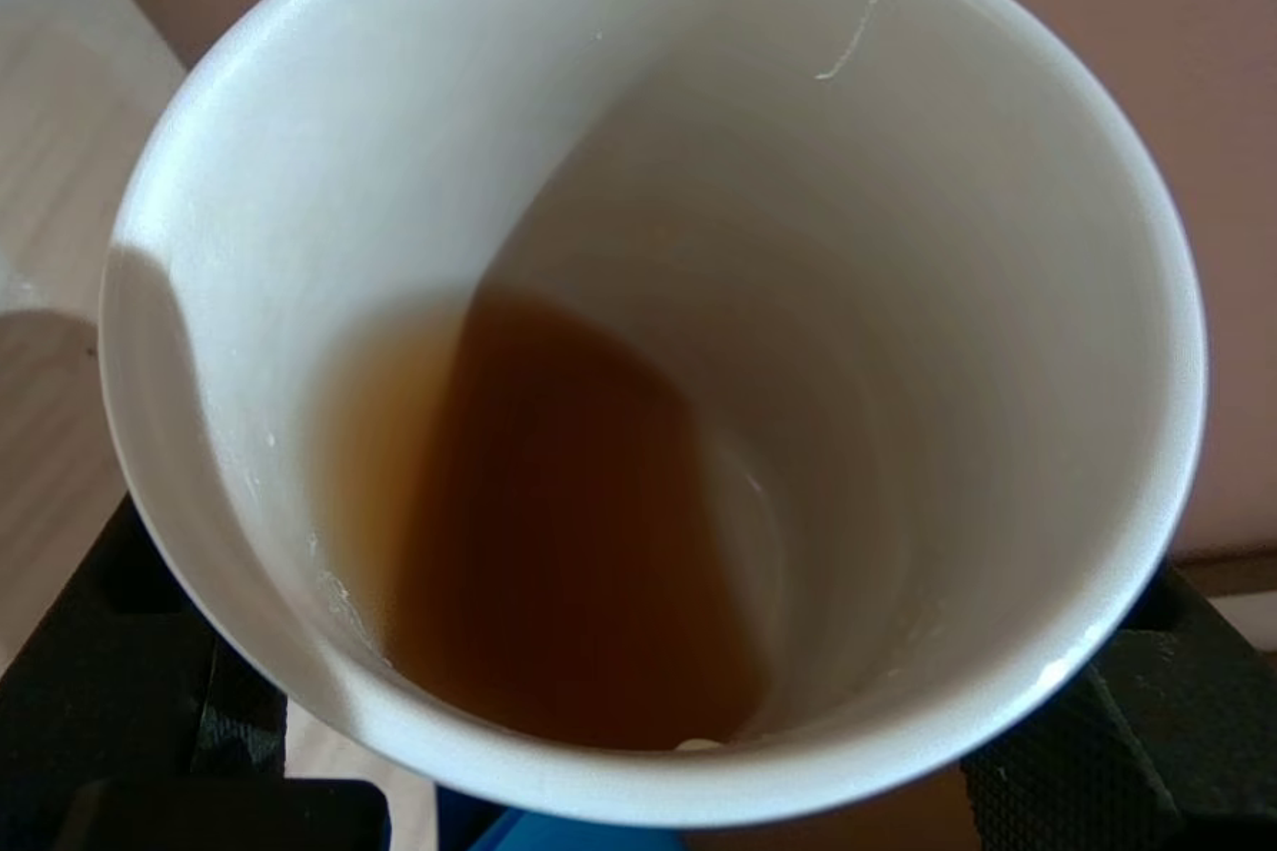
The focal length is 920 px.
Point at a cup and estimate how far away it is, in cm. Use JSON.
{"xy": [761, 142], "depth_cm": 9.3}
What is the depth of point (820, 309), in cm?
10.5
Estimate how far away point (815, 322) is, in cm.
10.6
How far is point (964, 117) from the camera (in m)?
0.077
